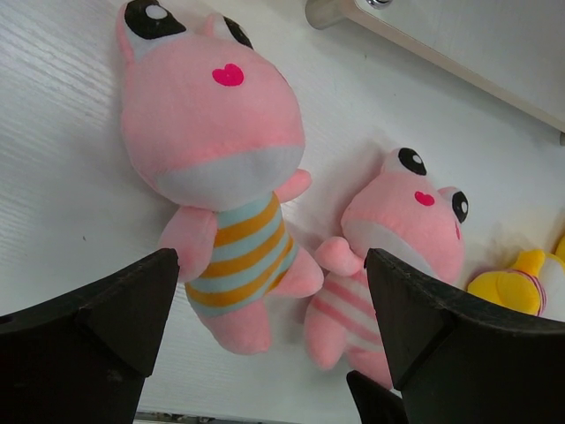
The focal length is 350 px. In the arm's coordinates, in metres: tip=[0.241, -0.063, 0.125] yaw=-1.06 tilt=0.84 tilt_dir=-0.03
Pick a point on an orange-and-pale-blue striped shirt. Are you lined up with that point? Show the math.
Orange-and-pale-blue striped shirt: at (253, 253)
Where the gripper would land, going straight down: (229, 231)
Error right in the picture: about 0.014 m
Error up in the picture: about -0.016 m
Picture right, in the arm's axes = (cos(yaw), sin(yaw)) = (cos(-1.06), sin(-1.06)) = (0.489, -0.872)
Picture up, in the arm's axes = (-sin(yaw), cos(yaw)) = (0.872, 0.489)
Move = error right * picture right + error up * picture up = 0.014 * (0.489, -0.872) + (-0.016) * (0.872, 0.489) = (-0.007, -0.020) m
New position = tip + move = (0.241, -0.063) + (-0.007, -0.020) = (0.234, -0.083) m
Distance to move = sqrt((-0.007)^2 + (-0.020)^2) = 0.021 m
Lined up (within 0.02 m)? 0.021 >= 0.02, so no
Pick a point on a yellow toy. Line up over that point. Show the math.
Yellow toy: at (531, 287)
Where the gripper would land, going straight down: (229, 231)
Error right in the picture: about 0.368 m
Error up in the picture: about -0.115 m
Picture right, in the arm's axes = (cos(yaw), sin(yaw)) = (cos(-1.06), sin(-1.06)) = (0.489, -0.872)
Picture up, in the arm's axes = (-sin(yaw), cos(yaw)) = (0.872, 0.489)
Move = error right * picture right + error up * picture up = 0.368 * (0.489, -0.872) + (-0.115) * (0.872, 0.489) = (0.080, -0.377) m
New position = tip + move = (0.241, -0.063) + (0.080, -0.377) = (0.321, -0.440) m
Distance to move = sqrt(0.080^2 + (-0.377)^2) = 0.385 m
Lined up before the move (within 0.02 m)? 0.385 >= 0.02, so no
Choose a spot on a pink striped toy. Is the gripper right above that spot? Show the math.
Pink striped toy: at (399, 215)
Where the gripper would land, going straight down: (229, 231)
Error right in the picture: about 0.138 m
Error up in the picture: about -0.007 m, after correcting for the viewing angle (in raw pixels, the point is above the landing spot)
Picture right, in the arm's axes = (cos(yaw), sin(yaw)) = (cos(-1.06), sin(-1.06)) = (0.489, -0.872)
Picture up, in the arm's axes = (-sin(yaw), cos(yaw)) = (0.872, 0.489)
Move = error right * picture right + error up * picture up = 0.138 * (0.489, -0.872) + (-0.007) * (0.872, 0.489) = (0.061, -0.124) m
New position = tip + move = (0.241, -0.063) + (0.061, -0.124) = (0.302, -0.187) m
Distance to move = sqrt(0.061^2 + (-0.124)^2) = 0.138 m
Lined up (within 0.02 m)? 0.138 >= 0.02, so no
